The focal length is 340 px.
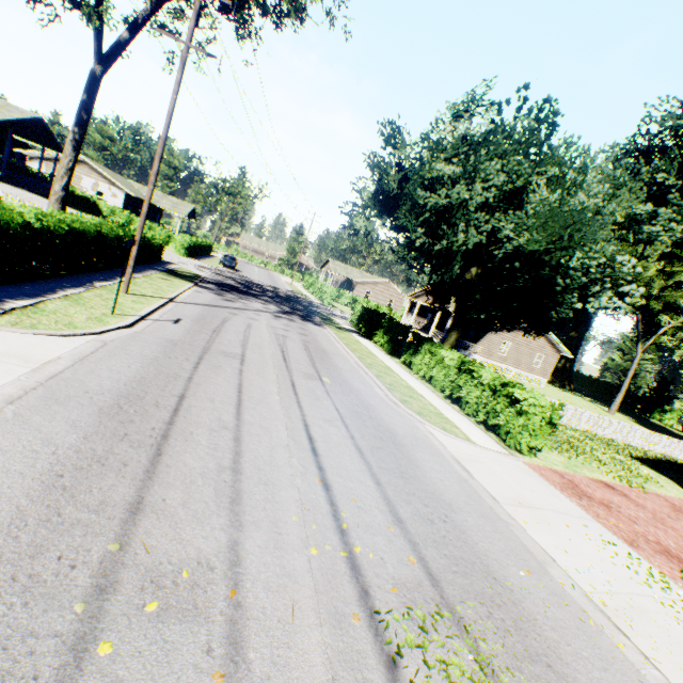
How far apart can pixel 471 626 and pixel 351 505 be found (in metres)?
2.18

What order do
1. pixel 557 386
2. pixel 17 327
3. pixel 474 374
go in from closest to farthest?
pixel 17 327
pixel 474 374
pixel 557 386

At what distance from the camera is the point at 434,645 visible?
3.76 meters

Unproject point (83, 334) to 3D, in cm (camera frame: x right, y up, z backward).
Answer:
(-620, 17, -822)

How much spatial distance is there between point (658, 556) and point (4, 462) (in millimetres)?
12493

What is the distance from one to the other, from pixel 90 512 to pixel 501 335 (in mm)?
38197

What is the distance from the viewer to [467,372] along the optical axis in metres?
16.0

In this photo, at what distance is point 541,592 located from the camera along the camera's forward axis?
5.21m

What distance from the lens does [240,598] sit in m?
3.50

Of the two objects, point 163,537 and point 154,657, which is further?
point 163,537

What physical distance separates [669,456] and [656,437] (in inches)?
102

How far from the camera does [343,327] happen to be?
26.9 metres

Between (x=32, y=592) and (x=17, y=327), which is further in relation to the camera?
(x=17, y=327)

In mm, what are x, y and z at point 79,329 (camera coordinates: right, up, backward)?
(-6371, 298, -8305)

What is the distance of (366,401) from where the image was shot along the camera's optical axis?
1117cm

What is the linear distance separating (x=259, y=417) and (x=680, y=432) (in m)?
66.7

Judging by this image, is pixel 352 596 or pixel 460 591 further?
pixel 460 591

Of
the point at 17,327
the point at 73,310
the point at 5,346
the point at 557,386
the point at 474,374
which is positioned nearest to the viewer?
the point at 5,346

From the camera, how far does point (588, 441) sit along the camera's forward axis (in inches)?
721

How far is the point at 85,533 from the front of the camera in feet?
11.7

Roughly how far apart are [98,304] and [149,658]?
1058 centimetres

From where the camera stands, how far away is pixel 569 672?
403 cm

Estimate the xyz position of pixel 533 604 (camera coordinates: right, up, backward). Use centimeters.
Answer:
(275, -378, -491)
